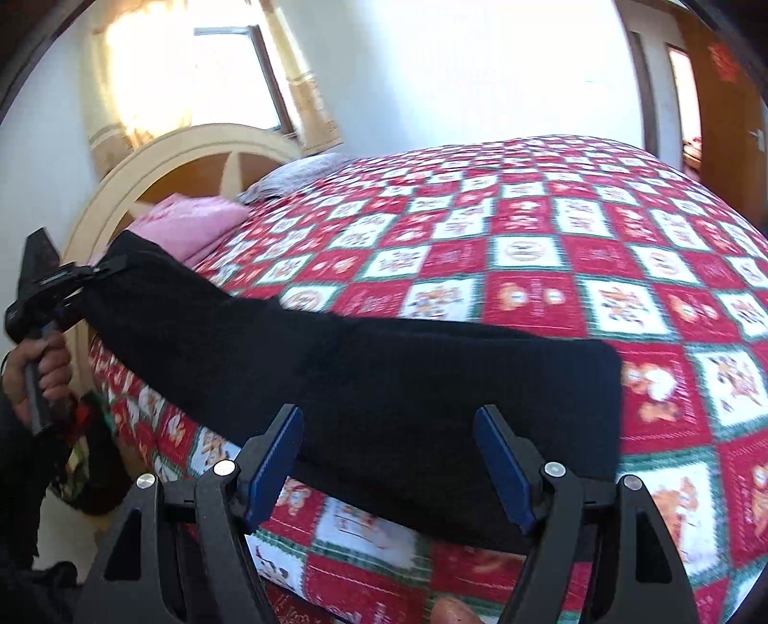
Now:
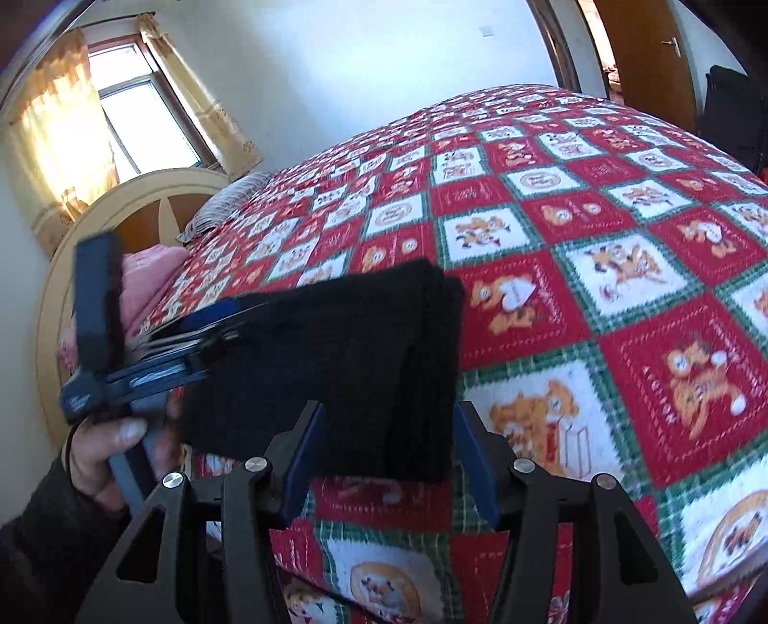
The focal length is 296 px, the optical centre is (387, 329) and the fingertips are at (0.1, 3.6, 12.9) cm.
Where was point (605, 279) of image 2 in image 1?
[724, 390]
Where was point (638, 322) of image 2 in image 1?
[742, 436]
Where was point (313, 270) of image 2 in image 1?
[431, 285]
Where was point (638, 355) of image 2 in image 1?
[739, 465]
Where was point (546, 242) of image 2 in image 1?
[681, 337]
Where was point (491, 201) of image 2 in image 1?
[625, 272]
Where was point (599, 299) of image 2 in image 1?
[720, 409]
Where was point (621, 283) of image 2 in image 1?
[734, 397]
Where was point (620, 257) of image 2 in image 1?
[733, 371]
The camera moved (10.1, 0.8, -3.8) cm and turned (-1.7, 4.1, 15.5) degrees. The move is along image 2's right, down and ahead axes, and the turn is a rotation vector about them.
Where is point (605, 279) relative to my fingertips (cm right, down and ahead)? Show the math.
Same point in image 1: (724, 390)
Lens distortion: too large to triangulate
Depth by eye: about 16.0 cm
Right of the camera: about 15.0 cm
Down from the camera: about -3.5 cm
From the fingertips = (right, down, depth) - fingertips = (15.0, -3.5, 16.0) - (0.1, 3.6, 12.9) = (14.9, -7.1, 3.1) cm
Would closing now pinch that exact spot? no
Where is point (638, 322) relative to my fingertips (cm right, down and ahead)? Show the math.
Same point in image 1: (742, 436)
Lens distortion: too large to triangulate
Depth by eye: about 12.8 cm
Right of the camera: about 14.9 cm
Down from the camera: about -0.5 cm
From the fingertips = (right, down, depth) - fingertips = (14.9, -0.5, 12.8) - (0.1, 3.6, 12.9) = (14.8, -4.1, -0.1) cm
Would closing now pinch that exact spot? no
